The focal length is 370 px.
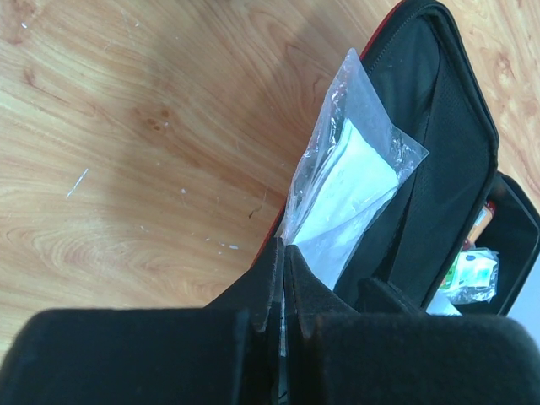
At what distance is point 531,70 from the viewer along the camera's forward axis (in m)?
0.480

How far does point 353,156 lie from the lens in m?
0.158

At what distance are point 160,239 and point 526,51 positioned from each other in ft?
1.668

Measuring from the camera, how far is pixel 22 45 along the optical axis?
204 millimetres

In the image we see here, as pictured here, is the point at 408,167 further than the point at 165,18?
No

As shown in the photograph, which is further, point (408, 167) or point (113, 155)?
point (113, 155)

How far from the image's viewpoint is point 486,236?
483 millimetres

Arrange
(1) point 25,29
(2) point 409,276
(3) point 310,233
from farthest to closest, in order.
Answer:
(2) point 409,276
(1) point 25,29
(3) point 310,233

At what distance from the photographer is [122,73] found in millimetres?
233

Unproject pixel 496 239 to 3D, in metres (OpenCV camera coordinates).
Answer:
(0.308, 0.050, 0.479)

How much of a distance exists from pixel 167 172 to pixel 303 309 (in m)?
0.209

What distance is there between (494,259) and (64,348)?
551 millimetres

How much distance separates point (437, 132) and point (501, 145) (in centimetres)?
31.6

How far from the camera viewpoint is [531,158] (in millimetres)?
557

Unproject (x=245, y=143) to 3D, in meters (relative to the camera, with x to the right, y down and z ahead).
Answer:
(-0.019, -0.047, 0.293)

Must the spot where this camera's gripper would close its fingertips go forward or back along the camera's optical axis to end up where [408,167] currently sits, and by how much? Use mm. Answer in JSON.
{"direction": "forward", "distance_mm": 33}

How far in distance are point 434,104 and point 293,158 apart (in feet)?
0.400

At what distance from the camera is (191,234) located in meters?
0.293

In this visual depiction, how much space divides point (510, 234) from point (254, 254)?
14.16 inches

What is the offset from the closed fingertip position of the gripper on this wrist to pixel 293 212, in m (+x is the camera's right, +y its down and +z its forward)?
(0.005, -0.016, 0.001)

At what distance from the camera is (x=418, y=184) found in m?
0.263

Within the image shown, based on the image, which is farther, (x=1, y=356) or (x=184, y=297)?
(x=184, y=297)

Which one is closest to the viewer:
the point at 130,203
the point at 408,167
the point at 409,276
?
the point at 408,167

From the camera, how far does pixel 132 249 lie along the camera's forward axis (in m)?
0.271

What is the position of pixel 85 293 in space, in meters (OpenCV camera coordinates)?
(-0.132, 0.065, 0.263)

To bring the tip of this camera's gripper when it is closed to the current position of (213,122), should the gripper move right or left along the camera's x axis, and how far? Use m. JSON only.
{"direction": "left", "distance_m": 0.047}

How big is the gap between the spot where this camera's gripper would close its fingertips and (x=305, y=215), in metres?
0.018
